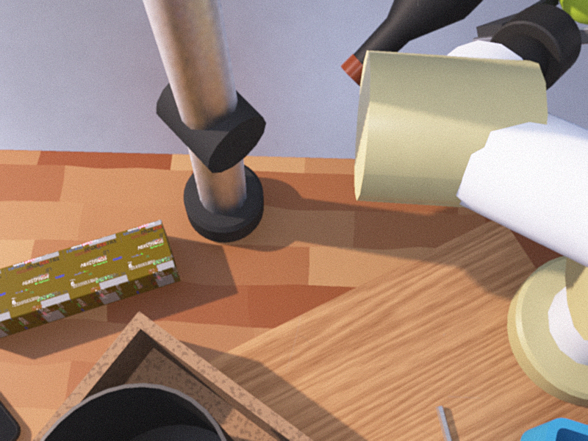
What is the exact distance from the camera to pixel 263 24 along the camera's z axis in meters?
1.562

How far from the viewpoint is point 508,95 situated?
0.479 m

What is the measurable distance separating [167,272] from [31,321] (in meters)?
0.131

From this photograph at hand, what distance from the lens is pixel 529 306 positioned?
0.687 meters

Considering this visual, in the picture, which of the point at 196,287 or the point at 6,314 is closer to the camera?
the point at 6,314

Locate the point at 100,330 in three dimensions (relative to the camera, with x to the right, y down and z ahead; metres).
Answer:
(-0.180, 0.102, 0.708)

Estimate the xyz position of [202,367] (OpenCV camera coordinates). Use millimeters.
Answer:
(-75, 120, 620)

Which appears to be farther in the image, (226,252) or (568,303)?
(226,252)

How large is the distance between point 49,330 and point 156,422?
142 millimetres

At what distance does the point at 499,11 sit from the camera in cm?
158.7

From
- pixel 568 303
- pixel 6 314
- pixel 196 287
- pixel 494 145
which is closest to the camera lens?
pixel 494 145

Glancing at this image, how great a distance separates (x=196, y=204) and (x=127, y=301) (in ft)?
0.369

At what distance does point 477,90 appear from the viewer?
481 mm

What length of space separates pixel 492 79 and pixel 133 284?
37.3 cm

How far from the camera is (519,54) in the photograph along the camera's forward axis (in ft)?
1.880

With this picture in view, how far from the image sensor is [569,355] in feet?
2.189

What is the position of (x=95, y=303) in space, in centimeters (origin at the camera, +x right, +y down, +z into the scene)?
(-18.4, 7.7, 70.5)

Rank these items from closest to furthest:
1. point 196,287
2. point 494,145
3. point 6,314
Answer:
point 494,145 < point 6,314 < point 196,287

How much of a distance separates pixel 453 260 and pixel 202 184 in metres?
0.257

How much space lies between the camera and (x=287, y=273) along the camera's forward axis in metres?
0.732

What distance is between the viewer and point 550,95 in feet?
4.961

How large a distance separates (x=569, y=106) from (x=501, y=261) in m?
0.878

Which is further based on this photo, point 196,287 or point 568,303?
point 196,287
